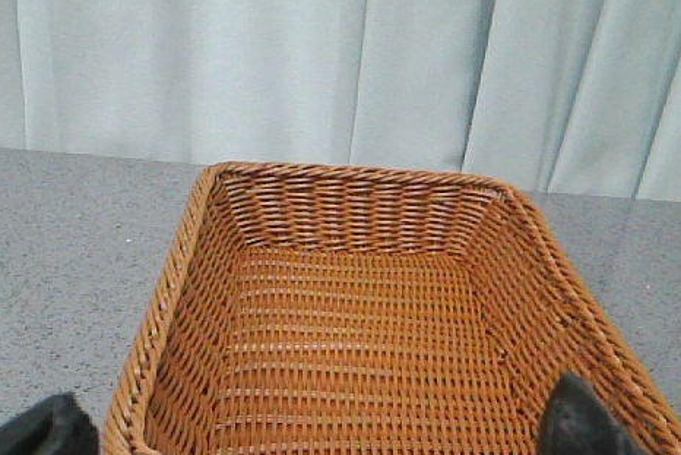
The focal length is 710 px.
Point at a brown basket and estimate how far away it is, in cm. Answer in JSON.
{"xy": [355, 341], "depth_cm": 44.6}
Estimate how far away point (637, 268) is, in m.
0.604
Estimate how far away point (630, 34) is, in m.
0.665
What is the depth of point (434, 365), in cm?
43.1
